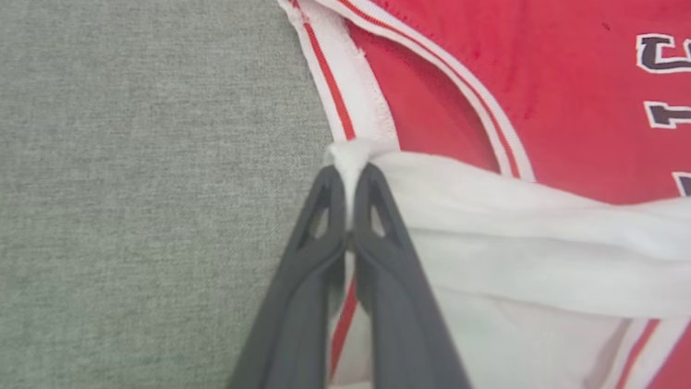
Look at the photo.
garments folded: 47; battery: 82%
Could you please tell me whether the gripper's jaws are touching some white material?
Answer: Yes, the gripper's jaws are holding some white material between them.
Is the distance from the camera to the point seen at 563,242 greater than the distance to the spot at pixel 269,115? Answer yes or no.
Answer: No.
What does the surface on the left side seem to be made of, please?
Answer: Grey woven fabric
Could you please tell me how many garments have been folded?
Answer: 47 garments
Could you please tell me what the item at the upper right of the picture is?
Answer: It looks like a red sports jersey with white trim and dark lettering.
